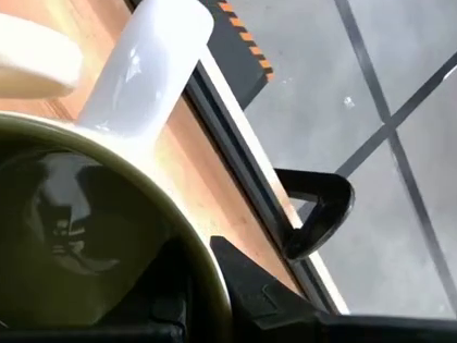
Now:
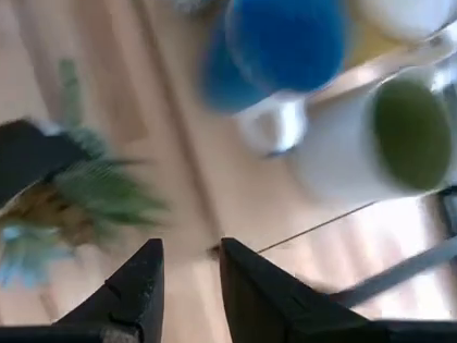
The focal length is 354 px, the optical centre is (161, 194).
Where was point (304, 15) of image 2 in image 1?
out of view
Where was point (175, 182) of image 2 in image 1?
out of view
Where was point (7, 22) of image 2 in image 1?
out of view
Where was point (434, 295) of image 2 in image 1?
hidden
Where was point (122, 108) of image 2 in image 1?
out of view
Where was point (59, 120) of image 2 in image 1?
out of view
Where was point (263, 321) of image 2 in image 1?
on the gripper
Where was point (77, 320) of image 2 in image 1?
on the gripper
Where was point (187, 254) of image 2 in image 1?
out of view
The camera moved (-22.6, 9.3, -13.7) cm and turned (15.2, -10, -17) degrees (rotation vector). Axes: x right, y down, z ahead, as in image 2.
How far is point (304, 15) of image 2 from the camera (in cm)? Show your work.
Same point in image 1: out of view, so can't triangulate
Estimated depth ≈ 23.6 cm
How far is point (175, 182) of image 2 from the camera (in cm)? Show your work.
Same point in image 1: out of view, so can't triangulate
Estimated depth ≈ 35.4 cm
